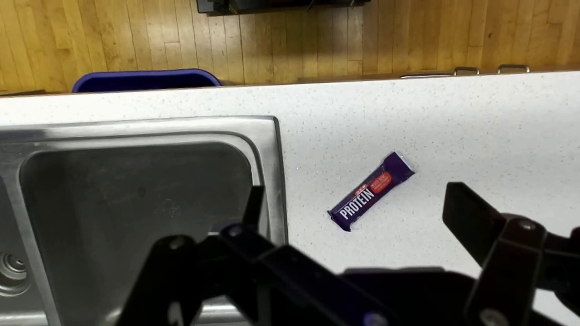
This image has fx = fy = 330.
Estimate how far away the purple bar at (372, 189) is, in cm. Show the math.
Physical size ≈ 13.9 cm
Opposite edges: (336, 222), (404, 161)
Size in the image = √((404 − 336)² + (222 − 161)²) = 91 px
Depth = focal length × physical size ÷ size in the image = 330 × 13.9 ÷ 91 = 50.4 cm
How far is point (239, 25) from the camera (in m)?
1.26
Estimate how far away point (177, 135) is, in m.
0.49
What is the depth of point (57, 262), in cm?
57.9
